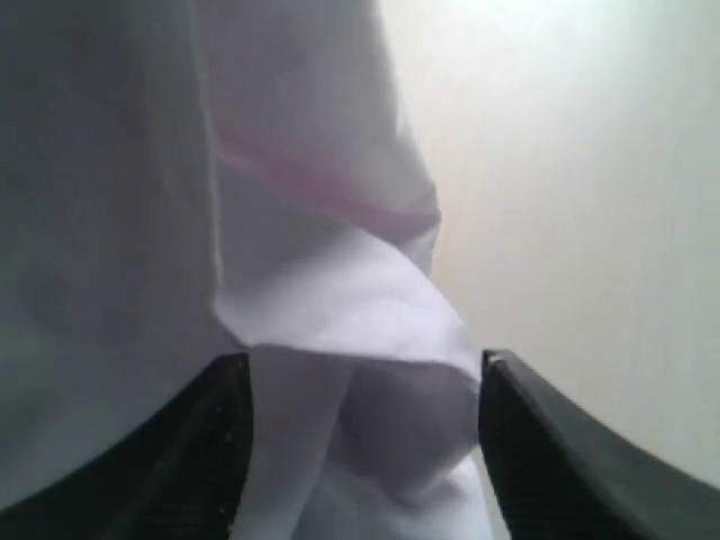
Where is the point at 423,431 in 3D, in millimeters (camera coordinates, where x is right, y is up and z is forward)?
(18, -52, 154)

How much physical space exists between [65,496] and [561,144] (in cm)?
20.0

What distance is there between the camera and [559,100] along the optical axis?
226mm

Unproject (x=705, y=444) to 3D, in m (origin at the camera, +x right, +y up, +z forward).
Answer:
(0.105, -0.060, 0.169)

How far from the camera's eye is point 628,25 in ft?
0.790

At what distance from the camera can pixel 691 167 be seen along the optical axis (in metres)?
0.209

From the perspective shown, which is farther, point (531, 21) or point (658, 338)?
point (531, 21)

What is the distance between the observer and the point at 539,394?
0.094 m

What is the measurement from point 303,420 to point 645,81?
191mm

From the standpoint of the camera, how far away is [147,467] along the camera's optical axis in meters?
0.075

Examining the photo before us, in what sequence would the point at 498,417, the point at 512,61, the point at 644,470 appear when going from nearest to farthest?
the point at 644,470, the point at 498,417, the point at 512,61

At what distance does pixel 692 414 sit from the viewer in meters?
0.172

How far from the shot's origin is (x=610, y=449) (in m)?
0.078

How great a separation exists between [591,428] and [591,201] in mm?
137

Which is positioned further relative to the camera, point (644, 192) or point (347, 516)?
point (644, 192)

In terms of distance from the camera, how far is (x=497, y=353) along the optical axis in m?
0.113

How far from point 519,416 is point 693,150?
16.8 cm

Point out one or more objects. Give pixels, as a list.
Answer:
- white T-shirt (327, 305)
